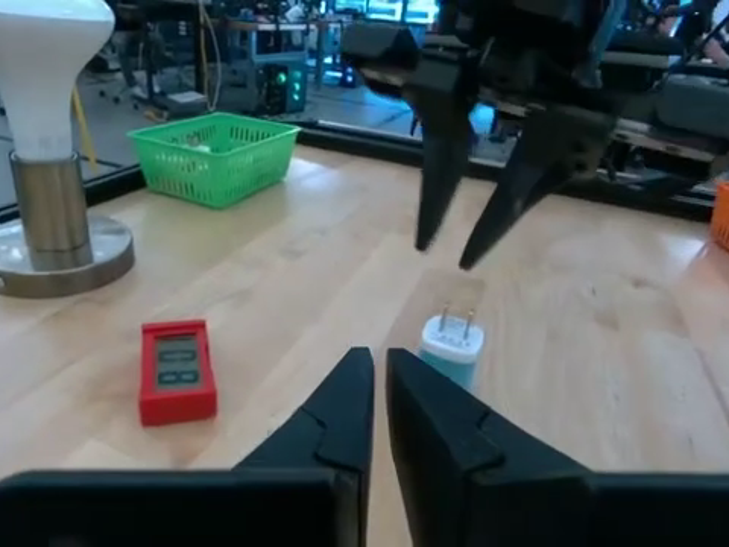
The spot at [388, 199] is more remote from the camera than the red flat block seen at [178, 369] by 28.8 centimeters.
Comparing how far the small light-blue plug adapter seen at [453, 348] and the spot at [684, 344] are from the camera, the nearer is the small light-blue plug adapter seen at [453, 348].
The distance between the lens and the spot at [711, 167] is 20.3 centimeters.
